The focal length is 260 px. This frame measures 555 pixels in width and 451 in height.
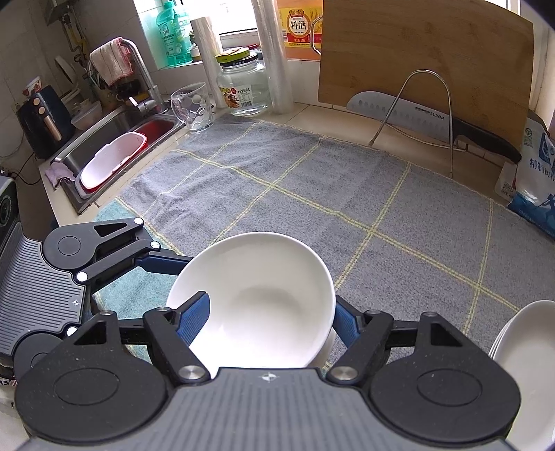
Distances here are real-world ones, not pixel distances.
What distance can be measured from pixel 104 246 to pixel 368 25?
1.484ft

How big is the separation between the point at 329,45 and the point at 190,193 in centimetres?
34.0

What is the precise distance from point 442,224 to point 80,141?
1.20 meters

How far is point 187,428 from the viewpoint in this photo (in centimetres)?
3.8

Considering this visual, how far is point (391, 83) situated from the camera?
1.035 feet

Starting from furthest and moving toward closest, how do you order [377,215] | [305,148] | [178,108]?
[178,108] > [305,148] > [377,215]

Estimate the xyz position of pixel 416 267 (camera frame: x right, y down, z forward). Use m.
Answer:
(0.163, 0.033, 0.251)

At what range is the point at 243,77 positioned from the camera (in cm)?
45.8

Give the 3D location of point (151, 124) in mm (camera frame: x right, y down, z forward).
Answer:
(-351, -339, 666)

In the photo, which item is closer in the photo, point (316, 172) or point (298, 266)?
point (298, 266)

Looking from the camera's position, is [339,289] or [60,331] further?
[339,289]

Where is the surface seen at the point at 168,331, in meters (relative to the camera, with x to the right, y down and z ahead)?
(-0.033, 0.030, 0.076)

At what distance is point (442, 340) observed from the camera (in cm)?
7.0

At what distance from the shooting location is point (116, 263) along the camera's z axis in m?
0.15

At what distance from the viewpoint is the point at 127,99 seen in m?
0.85

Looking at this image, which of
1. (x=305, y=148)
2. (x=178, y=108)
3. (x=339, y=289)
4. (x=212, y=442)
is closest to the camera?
(x=212, y=442)

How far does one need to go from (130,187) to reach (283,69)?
378 mm

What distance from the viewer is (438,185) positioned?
315mm

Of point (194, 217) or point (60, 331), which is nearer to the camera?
point (60, 331)

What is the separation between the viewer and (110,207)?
41.6 centimetres

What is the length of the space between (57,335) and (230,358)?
106 mm

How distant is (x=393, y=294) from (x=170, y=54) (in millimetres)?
937

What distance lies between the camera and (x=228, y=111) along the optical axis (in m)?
0.56
